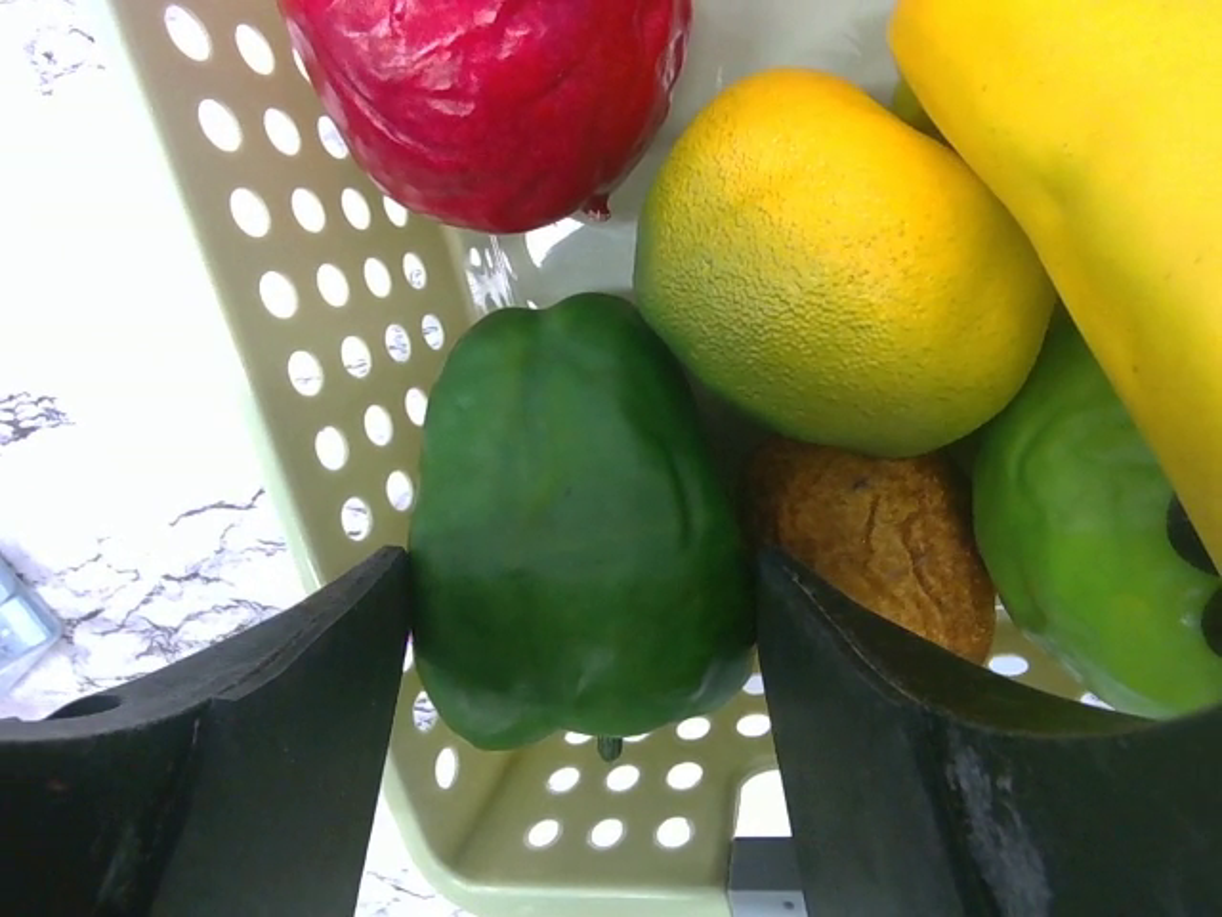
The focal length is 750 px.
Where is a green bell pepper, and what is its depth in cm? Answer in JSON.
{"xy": [583, 562], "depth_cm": 12.3}
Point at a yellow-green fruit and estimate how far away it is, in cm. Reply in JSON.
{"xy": [842, 281], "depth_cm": 10.8}
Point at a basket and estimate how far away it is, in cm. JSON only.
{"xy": [346, 295], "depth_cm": 15.2}
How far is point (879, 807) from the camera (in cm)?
7.6
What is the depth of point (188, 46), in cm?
12.5
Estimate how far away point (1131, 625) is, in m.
0.114
